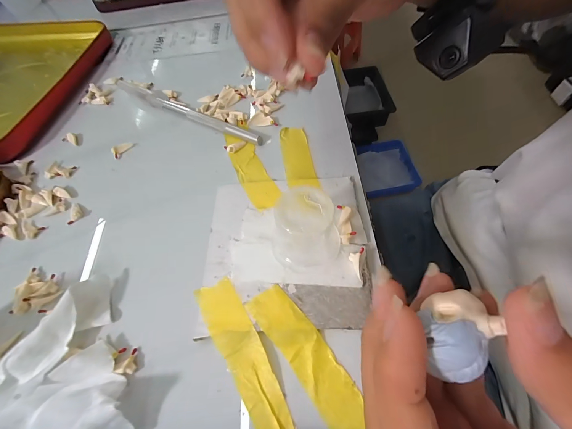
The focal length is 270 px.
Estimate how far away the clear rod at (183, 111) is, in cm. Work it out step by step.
Opposite edges: (115, 82), (264, 141)
Physical size ≈ 13.1 cm
Size in pixels = √((264 - 115)² + (141 - 82)²) = 160 px
Depth = focal length × physical size / size in pixels = 270 × 13.1 / 160 = 22.1 cm
